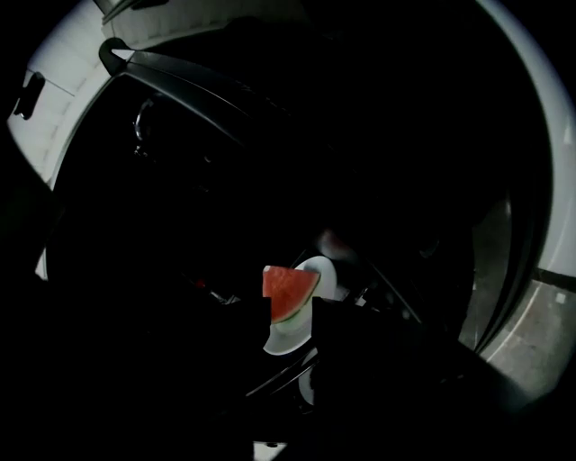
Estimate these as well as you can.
> Any red watermelon slice in view?
yes
> Give the pixel coordinates of the small white plate.
(310,266)
